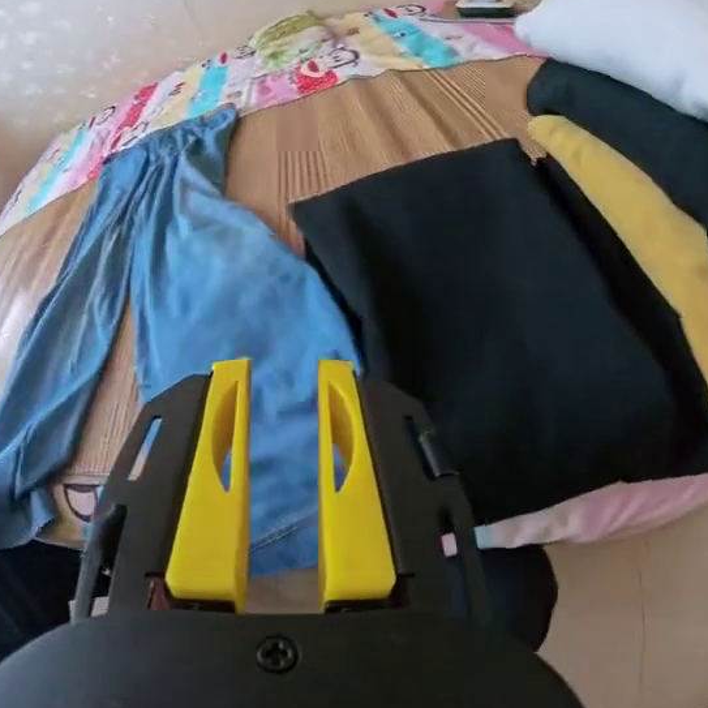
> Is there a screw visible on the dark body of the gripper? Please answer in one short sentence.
Yes, there's a cross-head screw near the bottom of the photo.
> What's the straight distance from the jeans near <172, 282> over to pixel <416, 172>? Answer in a sentence.
The Euclidean distance from the jeans near <172, 282> to pixel <416, 172> measures 13.6 inches.
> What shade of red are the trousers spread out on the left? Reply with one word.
Blue
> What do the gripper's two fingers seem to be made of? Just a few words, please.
Hard, smooth plastic
